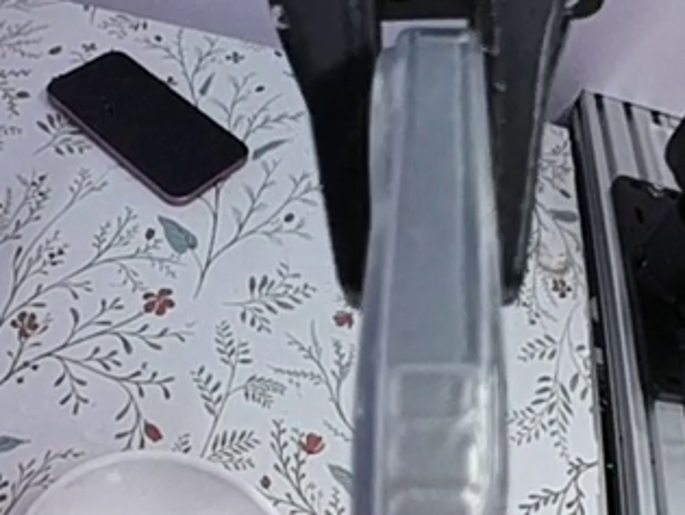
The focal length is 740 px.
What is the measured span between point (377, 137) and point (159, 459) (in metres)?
0.245

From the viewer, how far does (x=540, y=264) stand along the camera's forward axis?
1.579 feet

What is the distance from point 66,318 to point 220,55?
262 mm

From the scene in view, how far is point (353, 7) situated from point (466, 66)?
0.071ft

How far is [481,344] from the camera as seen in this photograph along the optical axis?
0.061 metres

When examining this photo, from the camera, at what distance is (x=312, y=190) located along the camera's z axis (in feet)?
1.583

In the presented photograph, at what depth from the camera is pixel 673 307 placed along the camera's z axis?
458 millimetres

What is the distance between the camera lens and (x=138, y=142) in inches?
18.50

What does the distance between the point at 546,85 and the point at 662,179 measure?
0.527 metres

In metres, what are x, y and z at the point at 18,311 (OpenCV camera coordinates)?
(-0.177, 0.031, 0.380)

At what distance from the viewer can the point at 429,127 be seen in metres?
0.075

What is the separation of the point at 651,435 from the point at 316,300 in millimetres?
213

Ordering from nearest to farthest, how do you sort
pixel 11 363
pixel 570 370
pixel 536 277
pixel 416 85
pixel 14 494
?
pixel 416 85 → pixel 14 494 → pixel 11 363 → pixel 570 370 → pixel 536 277

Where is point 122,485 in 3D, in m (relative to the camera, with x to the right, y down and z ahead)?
(-0.091, 0.094, 0.288)

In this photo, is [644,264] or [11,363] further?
[644,264]

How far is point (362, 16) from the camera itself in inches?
3.74

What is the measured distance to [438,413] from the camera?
0.058 meters

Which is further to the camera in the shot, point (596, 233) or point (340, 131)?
point (596, 233)

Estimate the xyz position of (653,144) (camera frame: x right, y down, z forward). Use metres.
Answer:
(0.269, -0.097, 0.598)

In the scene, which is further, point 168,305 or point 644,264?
point 644,264

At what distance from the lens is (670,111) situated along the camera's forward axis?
2.098 ft

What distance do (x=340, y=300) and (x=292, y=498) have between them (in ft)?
0.414

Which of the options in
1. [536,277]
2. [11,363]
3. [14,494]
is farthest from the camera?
[536,277]
